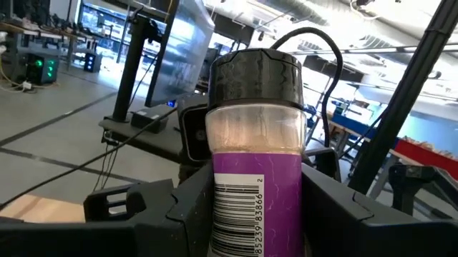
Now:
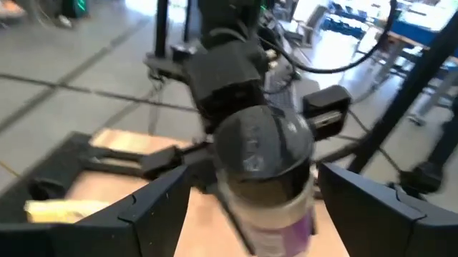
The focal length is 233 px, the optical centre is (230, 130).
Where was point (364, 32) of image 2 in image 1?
[315, 123]
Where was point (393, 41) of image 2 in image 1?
[338, 132]
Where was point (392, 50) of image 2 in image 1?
[339, 138]
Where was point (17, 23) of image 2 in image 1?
out of view
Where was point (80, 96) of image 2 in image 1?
[16, 162]
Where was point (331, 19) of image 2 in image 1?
hidden
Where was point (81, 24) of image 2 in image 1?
[45, 91]
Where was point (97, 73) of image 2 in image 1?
[47, 139]
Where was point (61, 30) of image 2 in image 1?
[19, 94]
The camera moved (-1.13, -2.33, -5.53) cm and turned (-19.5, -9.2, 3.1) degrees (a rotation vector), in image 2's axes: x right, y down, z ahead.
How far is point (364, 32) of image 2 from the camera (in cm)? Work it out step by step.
Same point in image 1: (315, 123)
Lens distortion: small
Without the rotation = (315, 123) rotated by (19.5, 9.2, -3.1) degrees = (367, 29)
Disparity in x = 367 - 364 = 3 px, too small to triangulate
Estimated depth ≈ 426.5 cm
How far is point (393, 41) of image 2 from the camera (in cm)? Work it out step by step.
Same point in image 1: (338, 132)
Lens distortion: small
Without the rotation = (338, 132) rotated by (19.5, 9.2, -3.1) degrees = (395, 37)
Disparity in y = 37 - 41 = -4 px, too small to triangulate
Estimated depth ≈ 413.6 cm
